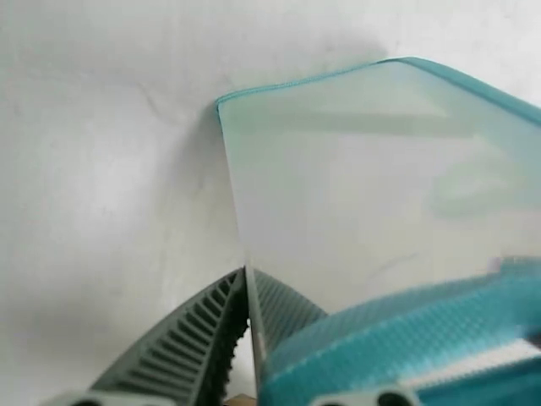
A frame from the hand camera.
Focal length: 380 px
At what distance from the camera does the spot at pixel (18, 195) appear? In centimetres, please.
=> 25.7 centimetres
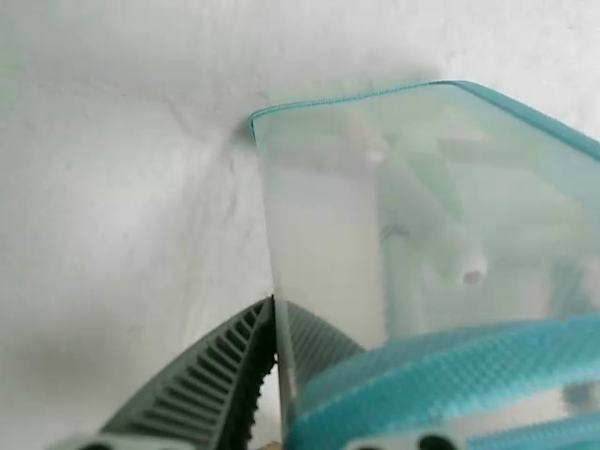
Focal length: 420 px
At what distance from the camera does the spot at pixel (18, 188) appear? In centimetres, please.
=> 25.6 centimetres
